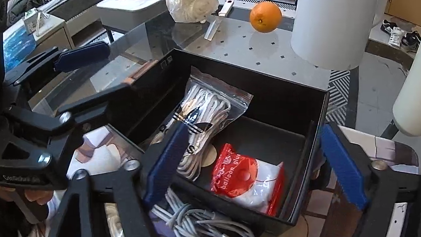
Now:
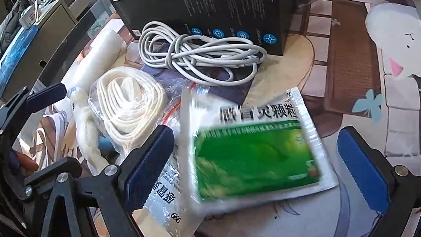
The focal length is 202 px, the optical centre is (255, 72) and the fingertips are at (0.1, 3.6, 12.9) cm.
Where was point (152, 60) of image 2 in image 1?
[155, 211]
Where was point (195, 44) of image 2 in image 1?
[197, 220]
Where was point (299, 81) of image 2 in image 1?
out of view
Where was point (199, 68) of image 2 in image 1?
out of view
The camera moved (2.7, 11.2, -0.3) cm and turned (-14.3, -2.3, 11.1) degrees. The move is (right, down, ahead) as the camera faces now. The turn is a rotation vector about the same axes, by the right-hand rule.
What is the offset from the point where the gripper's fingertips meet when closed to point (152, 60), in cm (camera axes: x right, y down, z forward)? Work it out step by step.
Match in image 1: (155, 211)
Lens distortion: too large to triangulate
Depth ≈ 16.7 cm
Right of the camera ≈ -9.4 cm
Down from the camera ≈ -1.1 cm
From the fingertips = (right, down, depth) - fingertips = (-9.4, -1.1, 16.7) - (0.1, 3.6, 12.9) = (-9.5, -4.7, 3.8) cm
Between the fingers? no
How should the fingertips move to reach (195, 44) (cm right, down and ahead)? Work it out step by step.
Match in image 1: (197, 220)
Lens distortion: too large to triangulate
Depth ≈ 16.0 cm
Right of the camera ≈ -5.0 cm
Down from the camera ≈ -2.3 cm
From the fingertips = (right, down, depth) - fingertips = (-5.0, -2.3, 16.0) - (0.1, 3.6, 12.9) = (-5.1, -5.9, 3.1) cm
Between the fingers? no
